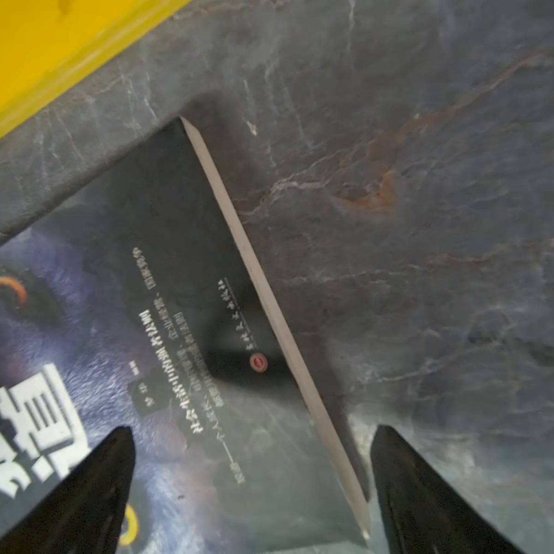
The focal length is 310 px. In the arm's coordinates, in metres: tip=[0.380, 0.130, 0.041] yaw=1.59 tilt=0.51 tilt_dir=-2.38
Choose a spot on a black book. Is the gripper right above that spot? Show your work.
Black book: at (116, 322)
Going straight down, the gripper lands at: (262, 416)
Offset right in the picture ≈ -0.060 m
Offset up in the picture ≈ 0.027 m
Picture right, in the arm's axes = (cos(yaw), sin(yaw)) = (cos(1.59), sin(1.59)) = (-0.019, 1.000)
Picture up, in the arm's axes = (-sin(yaw), cos(yaw)) = (-1.000, -0.019)
Move = offset right · picture right + offset up · picture up = -0.060 · (-0.019, 1.000) + 0.027 · (-1.000, -0.019) = (-0.026, -0.061) m
Target = tip + move = (0.380, 0.130) + (-0.026, -0.061) = (0.354, 0.069) m
Distance to move = √((-0.026)² + (-0.061)²) = 0.066 m
Lined up (within 0.02 m)? 0.066 ≥ 0.02, so no
